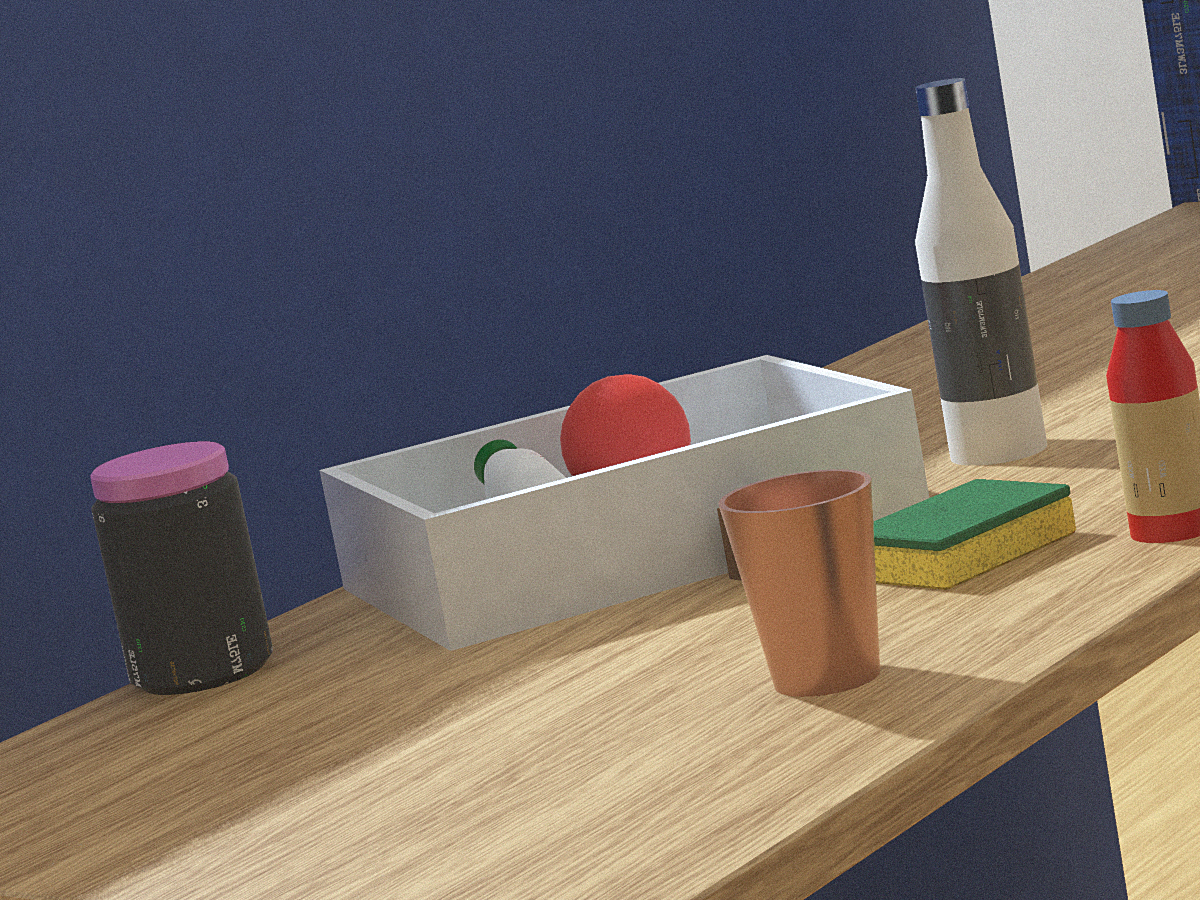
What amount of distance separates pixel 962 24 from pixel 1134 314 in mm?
1168

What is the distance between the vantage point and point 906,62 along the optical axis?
2.714 meters

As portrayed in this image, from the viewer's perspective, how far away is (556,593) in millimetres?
1743

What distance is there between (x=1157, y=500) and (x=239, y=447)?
68.3 centimetres

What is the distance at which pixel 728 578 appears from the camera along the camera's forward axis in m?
1.768

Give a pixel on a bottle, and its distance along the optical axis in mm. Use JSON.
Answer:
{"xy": [973, 294], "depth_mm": 1896}

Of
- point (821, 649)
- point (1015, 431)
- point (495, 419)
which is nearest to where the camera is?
point (821, 649)

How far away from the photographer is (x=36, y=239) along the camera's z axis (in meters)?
1.960

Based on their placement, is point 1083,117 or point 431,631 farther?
point 1083,117

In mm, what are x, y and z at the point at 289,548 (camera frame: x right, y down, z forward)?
(-210, 67, 2130)

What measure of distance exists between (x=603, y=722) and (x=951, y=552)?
0.761 ft

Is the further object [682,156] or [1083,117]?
[1083,117]

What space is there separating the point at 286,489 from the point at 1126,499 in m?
0.661

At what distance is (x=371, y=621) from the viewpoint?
5.971 feet

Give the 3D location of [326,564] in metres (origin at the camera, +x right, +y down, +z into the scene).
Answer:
(-0.187, 0.078, 2.157)

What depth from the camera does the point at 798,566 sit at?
1499 mm

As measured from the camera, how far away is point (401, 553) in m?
1.769

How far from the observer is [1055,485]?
1.725 m
